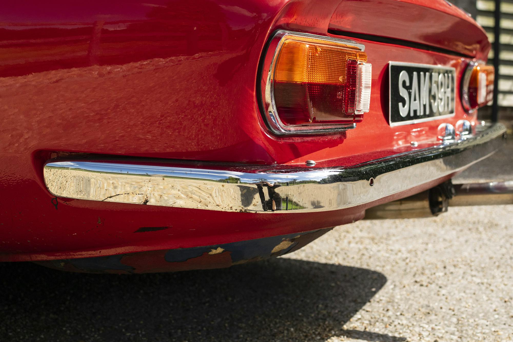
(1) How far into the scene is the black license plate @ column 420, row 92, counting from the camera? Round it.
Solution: 6 feet
